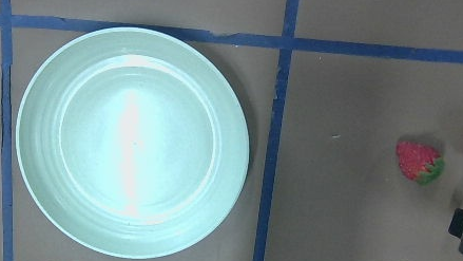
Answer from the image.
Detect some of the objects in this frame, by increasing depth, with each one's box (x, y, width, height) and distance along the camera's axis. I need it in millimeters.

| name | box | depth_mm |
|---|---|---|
| red strawberry | [397, 141, 47, 44] | 387 |
| light green plate | [16, 27, 233, 232] | 430 |

